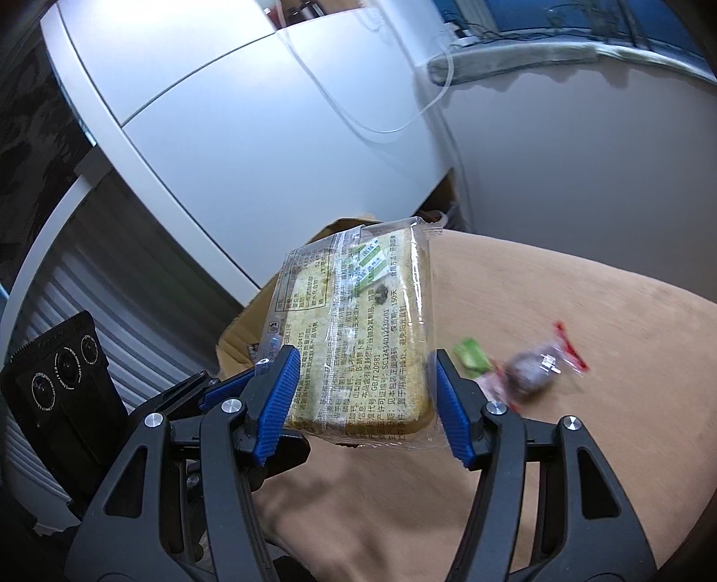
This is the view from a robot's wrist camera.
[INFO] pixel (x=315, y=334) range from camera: 13.5 cm
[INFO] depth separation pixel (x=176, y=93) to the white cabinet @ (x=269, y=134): 12.4 cm
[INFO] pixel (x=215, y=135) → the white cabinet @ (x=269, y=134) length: 9.2 cm
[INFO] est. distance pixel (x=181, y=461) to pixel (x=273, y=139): 45.2 cm
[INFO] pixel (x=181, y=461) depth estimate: 6.2 cm
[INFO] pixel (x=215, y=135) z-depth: 32.9 cm
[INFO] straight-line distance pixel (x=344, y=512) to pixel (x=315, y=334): 18.5 cm
